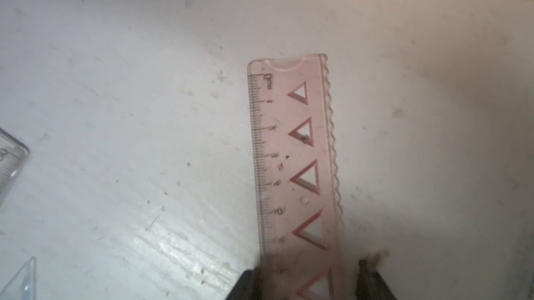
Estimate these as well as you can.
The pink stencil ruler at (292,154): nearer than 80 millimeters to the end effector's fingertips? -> Yes.
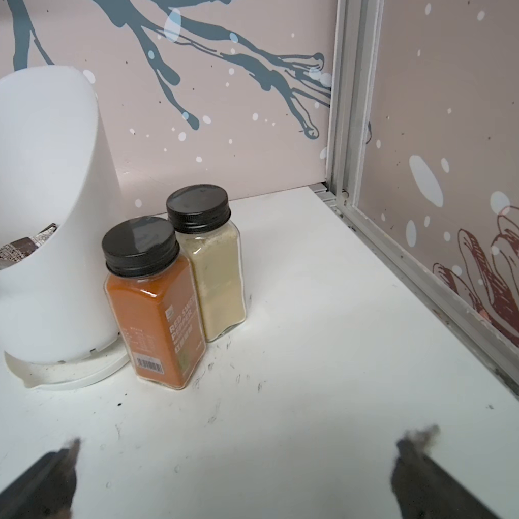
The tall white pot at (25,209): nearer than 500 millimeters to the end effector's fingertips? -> Yes.
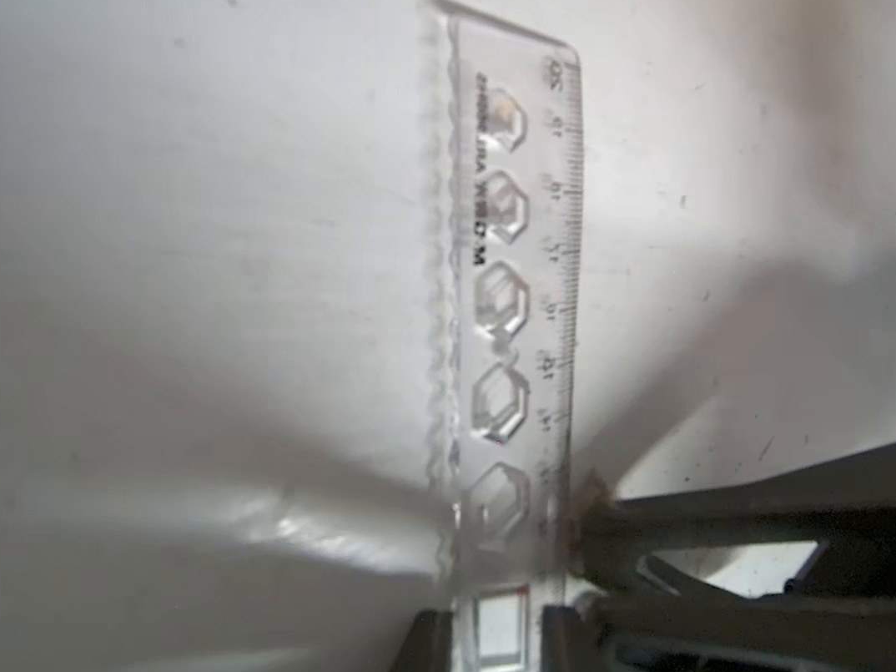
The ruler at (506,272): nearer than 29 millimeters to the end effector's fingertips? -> No.
